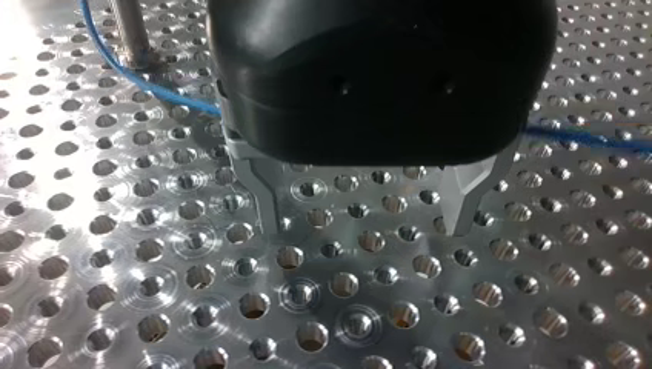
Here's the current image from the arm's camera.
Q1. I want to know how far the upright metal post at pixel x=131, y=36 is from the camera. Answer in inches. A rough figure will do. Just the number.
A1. 8

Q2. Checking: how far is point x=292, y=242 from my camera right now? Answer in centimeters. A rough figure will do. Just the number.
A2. 16

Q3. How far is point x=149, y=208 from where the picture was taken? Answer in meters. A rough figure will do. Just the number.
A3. 0.16

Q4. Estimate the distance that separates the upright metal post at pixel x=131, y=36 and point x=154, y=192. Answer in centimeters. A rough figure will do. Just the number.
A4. 8

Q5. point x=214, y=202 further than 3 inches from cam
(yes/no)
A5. Yes.

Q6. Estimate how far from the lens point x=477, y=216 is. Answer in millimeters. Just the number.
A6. 172

